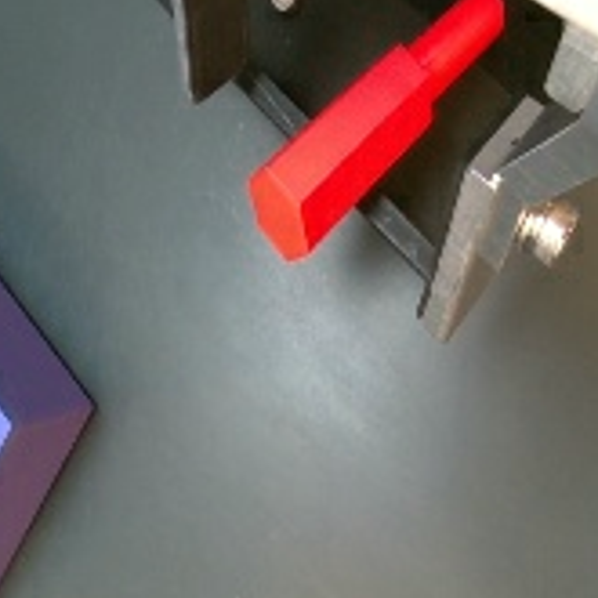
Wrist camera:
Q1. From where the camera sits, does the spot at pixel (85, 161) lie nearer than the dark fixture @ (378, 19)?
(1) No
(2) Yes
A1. 1

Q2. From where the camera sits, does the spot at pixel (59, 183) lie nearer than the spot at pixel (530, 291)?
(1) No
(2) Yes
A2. 1

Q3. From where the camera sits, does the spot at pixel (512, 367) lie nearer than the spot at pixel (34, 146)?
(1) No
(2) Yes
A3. 2

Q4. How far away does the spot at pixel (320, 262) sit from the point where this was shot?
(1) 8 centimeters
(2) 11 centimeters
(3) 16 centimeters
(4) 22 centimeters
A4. 4

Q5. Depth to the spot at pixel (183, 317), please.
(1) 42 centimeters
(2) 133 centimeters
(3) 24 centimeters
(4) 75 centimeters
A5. 3

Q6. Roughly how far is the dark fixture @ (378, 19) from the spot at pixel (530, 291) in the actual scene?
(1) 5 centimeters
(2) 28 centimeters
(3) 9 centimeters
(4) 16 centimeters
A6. 3

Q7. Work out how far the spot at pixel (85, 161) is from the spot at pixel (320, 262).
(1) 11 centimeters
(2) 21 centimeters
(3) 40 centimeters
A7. 1

